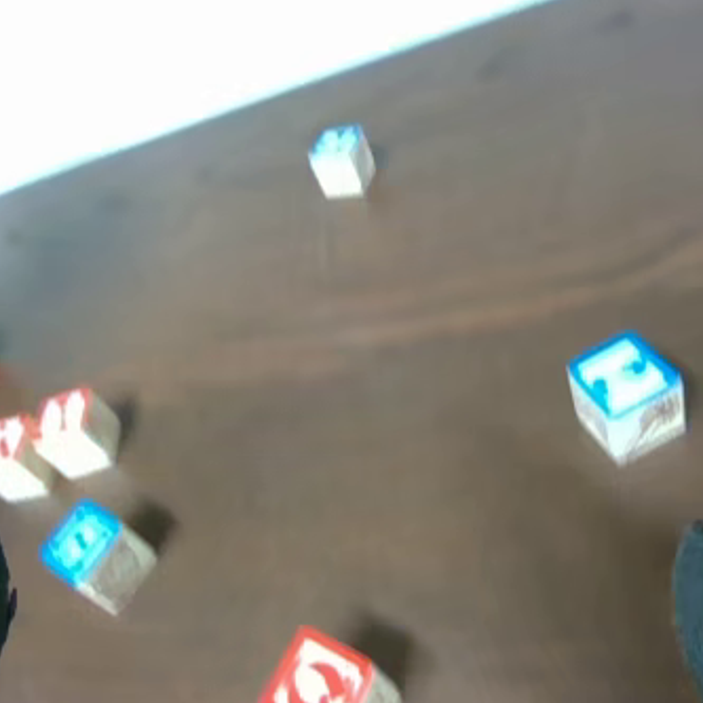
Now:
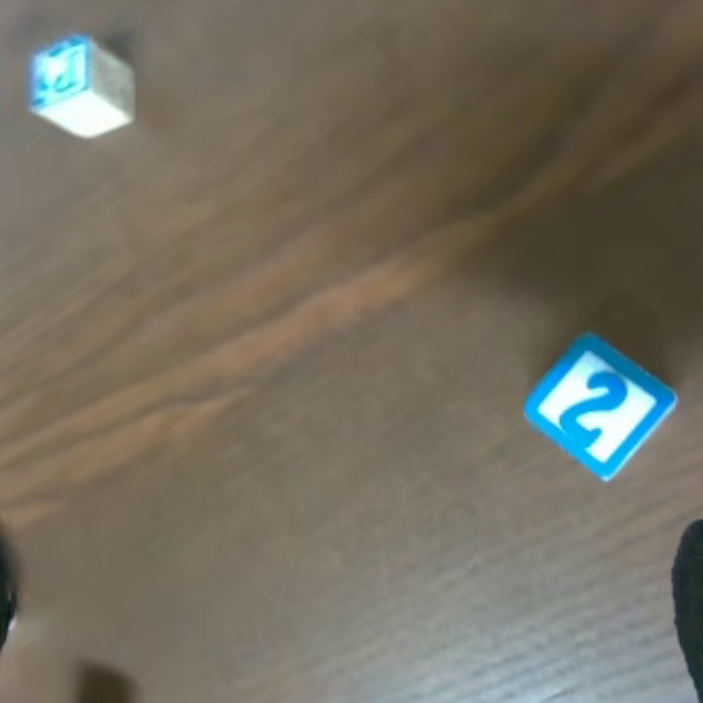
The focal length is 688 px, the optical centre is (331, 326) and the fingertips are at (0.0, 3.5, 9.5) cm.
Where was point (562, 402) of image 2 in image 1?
[596, 364]
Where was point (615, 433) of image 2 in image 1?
[627, 395]
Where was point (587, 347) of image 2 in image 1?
[627, 338]
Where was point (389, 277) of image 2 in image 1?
[505, 308]
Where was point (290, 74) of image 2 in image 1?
[489, 192]
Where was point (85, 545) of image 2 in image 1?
[192, 426]
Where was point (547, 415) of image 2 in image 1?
[581, 369]
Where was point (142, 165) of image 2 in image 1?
[358, 219]
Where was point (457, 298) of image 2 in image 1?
[549, 328]
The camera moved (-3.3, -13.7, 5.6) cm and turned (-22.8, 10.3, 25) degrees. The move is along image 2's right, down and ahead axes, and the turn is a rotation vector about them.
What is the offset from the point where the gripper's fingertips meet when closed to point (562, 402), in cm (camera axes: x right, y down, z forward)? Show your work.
Match in image 1: (596, 364)
Lens distortion: small
Corrected for the turn = (596, 364) rotated by (22.8, -10.3, -25) degrees = (411, -3)
Disparity in y = -3 - 402 = -405 px
Pixels from centre = -3 - 326 = -329 px
Depth = (focal length · move down - pixels from centre · move ahead) / disparity = (688 · (-13.7) - (-329) · 5.6) / (-405) = (-9425.6 - (-1842.4)) / (-405) = -7583.2 / (-405) = 18.7 cm
Right of the camera = (x - centre x) · depth / focal length = (562 - 331) · 18.7 / 688 = 6.3 cm
Down from the camera = (y - centre y) · depth / focal length = (402 - 326) · 18.7 / 688 = 2.1 cm
From the fingertips = (right, down, depth) - fingertips = (6.3, 2.1, 18.7) - (0.0, 3.5, 9.5) = (6.3, -1.4, 9.2) cm
Between the fingers? no
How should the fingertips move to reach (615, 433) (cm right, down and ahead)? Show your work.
Match in image 1: (627, 395)
Lens distortion: small
Corrected for the turn = (627, 395) rotated by (22.8, -10.3, -25) degrees = (449, 17)
Disparity in y = 17 - 433 = -416 px
Pixels from centre = 17 - 326 = -309 px
Depth = (focal length · move down - pixels from centre · move ahead) / disparity = (688 · (-13.7) - (-309) · 5.6) / (-416) = (-9425.6 - (-1730.4)) / (-416) = -7695.2 / (-416) = 18.5 cm
Right of the camera = (x - centre x) · depth / focal length = (615 - 331) · 18.5 / 688 = 7.6 cm
Down from the camera = (y - centre y) · depth / focal length = (433 - 326) · 18.5 / 688 = 2.9 cm
From the fingertips = (right, down, depth) - fingertips = (7.6, 2.9, 18.5) - (0.0, 3.5, 9.5) = (7.6, -0.6, 9.0) cm
Between the fingers? no
